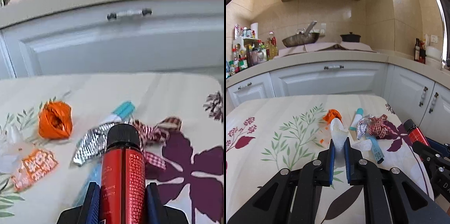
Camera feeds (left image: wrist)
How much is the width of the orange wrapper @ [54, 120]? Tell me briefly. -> Somewhere near 1.6 inches.
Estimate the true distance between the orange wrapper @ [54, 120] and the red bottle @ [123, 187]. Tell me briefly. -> roughly 7.6 inches
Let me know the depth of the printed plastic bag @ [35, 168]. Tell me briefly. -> 9.3 inches from the camera.
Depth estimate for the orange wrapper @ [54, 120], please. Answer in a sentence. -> Its depth is about 11.0 inches.
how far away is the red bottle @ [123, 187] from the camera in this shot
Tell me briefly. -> Around 4.3 inches.
